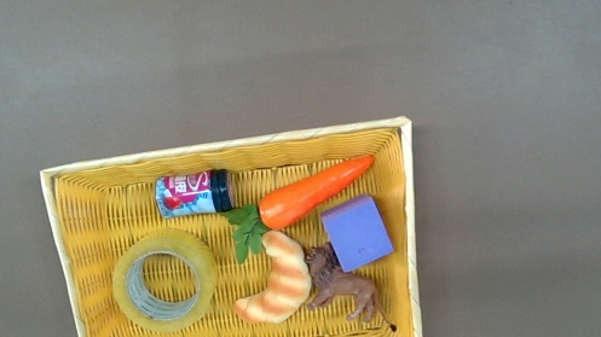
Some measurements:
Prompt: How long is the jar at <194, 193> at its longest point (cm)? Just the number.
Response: 8.0

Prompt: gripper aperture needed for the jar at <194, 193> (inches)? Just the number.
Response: 1.7

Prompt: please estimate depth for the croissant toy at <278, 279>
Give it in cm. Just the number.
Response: 54.4

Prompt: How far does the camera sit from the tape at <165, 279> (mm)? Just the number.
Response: 575

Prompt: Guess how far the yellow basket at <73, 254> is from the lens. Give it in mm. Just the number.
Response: 518

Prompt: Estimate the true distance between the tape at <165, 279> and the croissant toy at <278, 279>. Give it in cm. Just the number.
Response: 14.5

